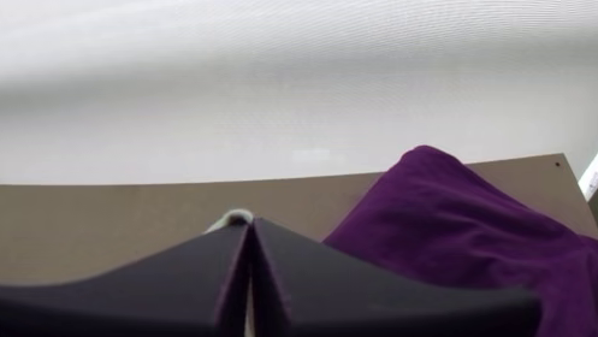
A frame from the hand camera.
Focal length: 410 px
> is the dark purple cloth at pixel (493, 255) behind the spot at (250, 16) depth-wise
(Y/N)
N
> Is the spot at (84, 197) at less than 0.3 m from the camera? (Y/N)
N
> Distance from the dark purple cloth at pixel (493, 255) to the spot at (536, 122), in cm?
37.1 cm
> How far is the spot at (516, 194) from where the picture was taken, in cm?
47.6 cm
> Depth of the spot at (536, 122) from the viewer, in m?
0.599 m
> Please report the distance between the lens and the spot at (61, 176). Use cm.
62.3 cm
